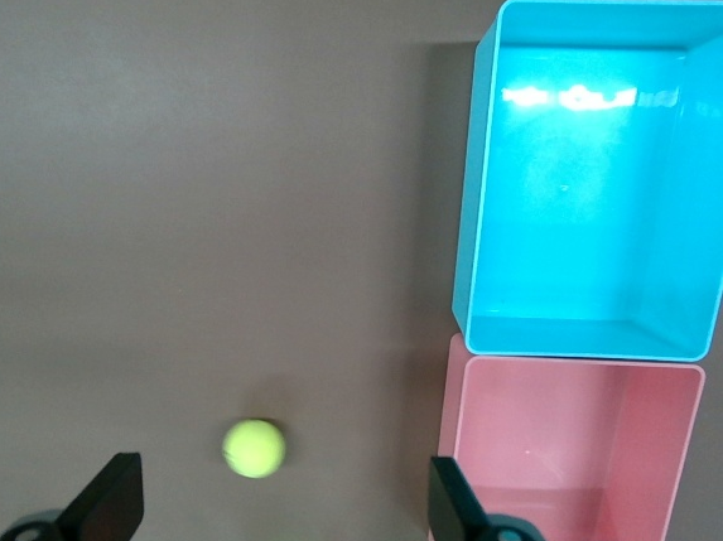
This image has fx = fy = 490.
If the yellow-green tennis ball at (252, 442) marks the destination, how far should the blue bin at (589, 256) travel left/right, up/down and forward/back as the camera sees it? left: 395 millimetres, down: 223 millimetres, forward: 28 millimetres
Please say whether the pink bin at (569, 445) appears left or right of the yellow-green tennis ball in the photo. right
To get to the blue bin at (589, 256), what vertical direction in the photo does the pink bin at (569, 445) need to move in? up
Is the width of the yellow-green tennis ball under 59 millimetres? no
